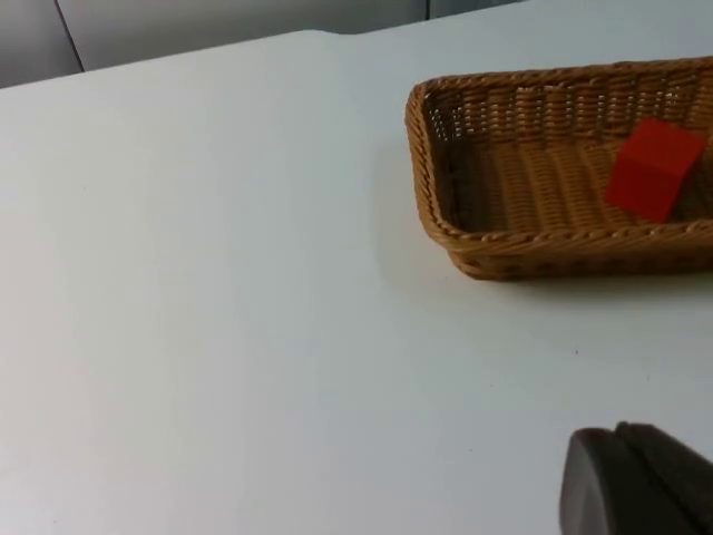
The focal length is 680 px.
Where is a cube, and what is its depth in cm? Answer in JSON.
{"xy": [654, 169], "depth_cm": 51.2}
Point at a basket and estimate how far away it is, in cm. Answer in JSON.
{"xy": [446, 223], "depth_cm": 47.5}
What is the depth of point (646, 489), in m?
0.10
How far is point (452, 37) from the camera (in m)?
0.75
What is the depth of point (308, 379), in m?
0.47
